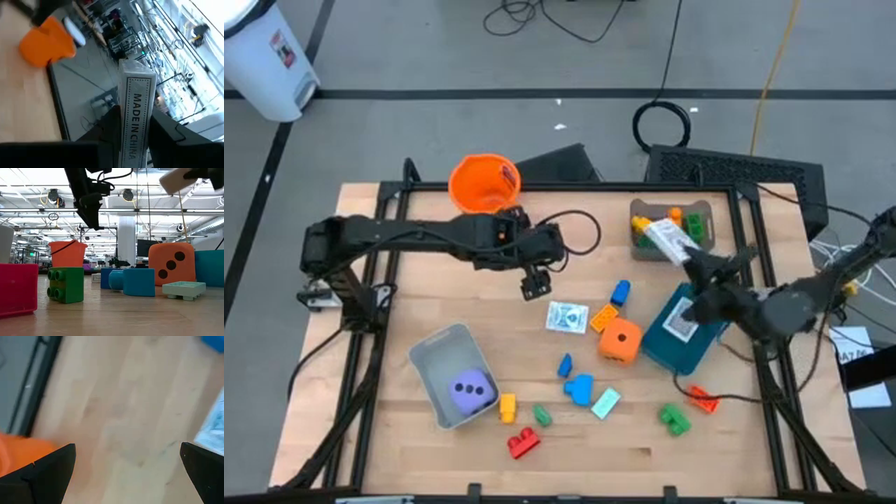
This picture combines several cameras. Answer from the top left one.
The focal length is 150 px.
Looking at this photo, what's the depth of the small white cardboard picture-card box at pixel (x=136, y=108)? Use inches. 3 in
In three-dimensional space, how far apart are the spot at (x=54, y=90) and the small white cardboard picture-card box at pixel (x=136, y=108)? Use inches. 20 in
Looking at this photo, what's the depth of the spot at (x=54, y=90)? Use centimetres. 55 cm
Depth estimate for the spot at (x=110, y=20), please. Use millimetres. 4777 mm
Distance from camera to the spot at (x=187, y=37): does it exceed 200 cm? yes
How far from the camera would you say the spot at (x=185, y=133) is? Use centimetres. 6 cm
